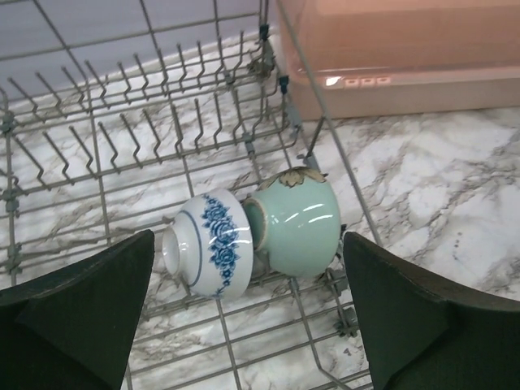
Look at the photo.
**Tell me the gap between the fingertips and the white bowl @ <208, 240>. Give it in cm.**
about 14.4 cm

**how far ahead of the gripper tips is the pale teal bowl @ <293, 209> along its axis
Give it in cm.**
about 10.2 cm

**Where is the pale teal bowl @ <293, 209> left-right relative to the gripper fingers, and how far? Give it in cm.**
right: 3.6 cm

